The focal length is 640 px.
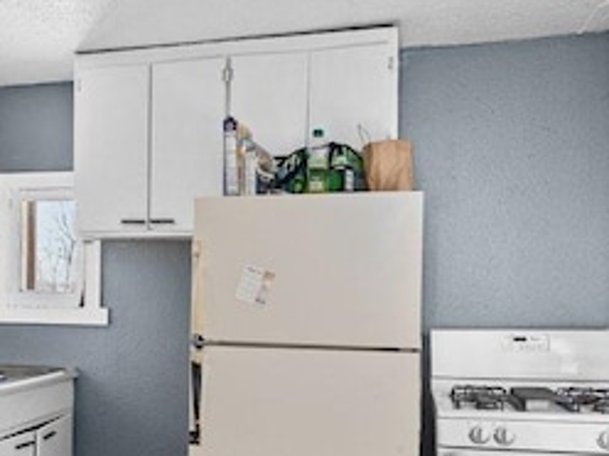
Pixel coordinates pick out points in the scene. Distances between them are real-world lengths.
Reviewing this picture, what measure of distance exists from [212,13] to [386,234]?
1156 mm

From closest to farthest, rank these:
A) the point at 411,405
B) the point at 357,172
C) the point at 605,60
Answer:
the point at 411,405 < the point at 357,172 < the point at 605,60

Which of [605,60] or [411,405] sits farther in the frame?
[605,60]

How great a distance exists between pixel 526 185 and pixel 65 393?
2.33 meters

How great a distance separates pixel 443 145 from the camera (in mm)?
2981

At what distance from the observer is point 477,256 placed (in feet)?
9.56

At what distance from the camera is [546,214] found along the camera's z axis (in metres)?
2.90

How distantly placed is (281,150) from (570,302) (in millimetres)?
1393

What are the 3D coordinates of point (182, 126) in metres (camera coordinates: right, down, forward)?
(-0.55, -0.43, 2.82)

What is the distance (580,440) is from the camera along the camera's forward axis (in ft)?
6.80

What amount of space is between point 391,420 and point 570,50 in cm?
182

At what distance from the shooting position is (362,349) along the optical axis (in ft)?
6.99

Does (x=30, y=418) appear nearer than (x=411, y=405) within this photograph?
No

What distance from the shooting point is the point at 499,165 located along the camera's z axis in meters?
2.94

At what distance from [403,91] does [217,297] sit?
139 centimetres

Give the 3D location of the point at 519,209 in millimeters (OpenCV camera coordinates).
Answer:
(907, -62, 2915)

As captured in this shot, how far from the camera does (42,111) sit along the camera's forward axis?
3.27 metres

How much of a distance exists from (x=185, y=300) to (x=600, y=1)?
2103mm

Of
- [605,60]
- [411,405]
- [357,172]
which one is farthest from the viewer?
[605,60]

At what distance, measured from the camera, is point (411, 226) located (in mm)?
2159

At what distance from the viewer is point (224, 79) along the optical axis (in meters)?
2.81

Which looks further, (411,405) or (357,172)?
(357,172)

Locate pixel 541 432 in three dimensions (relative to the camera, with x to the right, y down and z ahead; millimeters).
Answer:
(748, 668, 2097)
